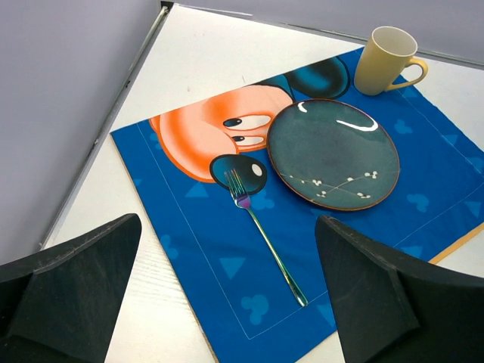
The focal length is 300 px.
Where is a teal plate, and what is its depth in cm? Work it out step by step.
Pixel: (331, 153)
Endpoints: (271, 124), (395, 185)
Span in pixels = sqrt((395 - 271)**2 + (185 - 124)**2) = 138 px
True span ~ 21.2 cm
Depth = focal length * true span / span in pixels = 300 * 21.2 / 138 = 46.1 cm
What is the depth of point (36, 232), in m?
0.413
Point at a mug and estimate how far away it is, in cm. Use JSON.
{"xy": [390, 48], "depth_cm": 52.5}
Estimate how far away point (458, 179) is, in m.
0.491
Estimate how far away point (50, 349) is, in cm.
8.0
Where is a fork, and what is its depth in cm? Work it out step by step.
Pixel: (239, 193)
Endpoints: (227, 172), (300, 305)
Span in pixels = sqrt((300 - 227)**2 + (305 - 172)**2) = 152 px
True span ~ 21.3 cm
Depth = focal length * true span / span in pixels = 300 * 21.3 / 152 = 42.0 cm
